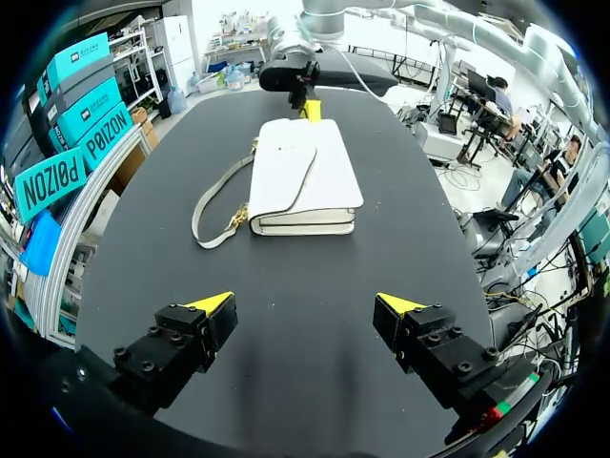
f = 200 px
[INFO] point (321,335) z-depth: 19.4 cm
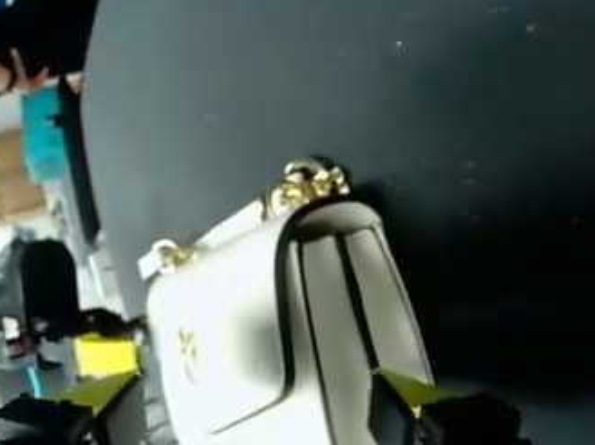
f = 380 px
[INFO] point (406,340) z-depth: 12.5 cm
